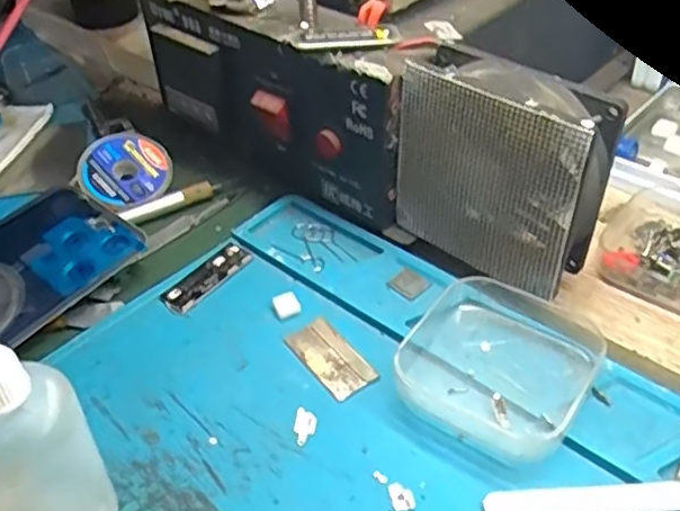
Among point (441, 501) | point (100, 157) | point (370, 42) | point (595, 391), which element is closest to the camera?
point (441, 501)

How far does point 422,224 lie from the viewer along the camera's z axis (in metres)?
0.318

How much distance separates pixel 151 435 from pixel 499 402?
0.409 ft

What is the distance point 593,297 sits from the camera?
0.303 meters

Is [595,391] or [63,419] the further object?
[595,391]

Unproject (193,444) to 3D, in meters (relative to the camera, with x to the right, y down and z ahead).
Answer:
(-0.052, 0.067, 0.252)

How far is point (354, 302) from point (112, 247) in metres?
0.113

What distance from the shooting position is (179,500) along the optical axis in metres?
0.238

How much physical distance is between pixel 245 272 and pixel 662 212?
0.199 meters

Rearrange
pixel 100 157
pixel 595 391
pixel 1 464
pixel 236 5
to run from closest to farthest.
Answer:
pixel 1 464
pixel 595 391
pixel 236 5
pixel 100 157

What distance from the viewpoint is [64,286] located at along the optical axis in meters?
0.305

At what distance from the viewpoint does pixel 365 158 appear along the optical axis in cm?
30.4

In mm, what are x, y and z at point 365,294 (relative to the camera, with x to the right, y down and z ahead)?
(11, 16, 301)

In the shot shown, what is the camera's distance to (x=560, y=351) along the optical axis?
271 millimetres

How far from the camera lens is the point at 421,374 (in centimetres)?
26.3

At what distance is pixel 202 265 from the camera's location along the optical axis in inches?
12.74

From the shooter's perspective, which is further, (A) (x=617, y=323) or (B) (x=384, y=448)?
(A) (x=617, y=323)

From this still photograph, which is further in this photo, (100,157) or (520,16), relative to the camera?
(100,157)

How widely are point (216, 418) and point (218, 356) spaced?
0.098 feet

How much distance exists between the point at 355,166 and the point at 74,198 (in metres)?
0.137

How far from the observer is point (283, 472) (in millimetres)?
243

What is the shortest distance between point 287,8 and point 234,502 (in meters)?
0.215

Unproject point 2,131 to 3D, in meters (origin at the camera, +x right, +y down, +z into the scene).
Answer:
(-0.191, -0.071, 0.402)
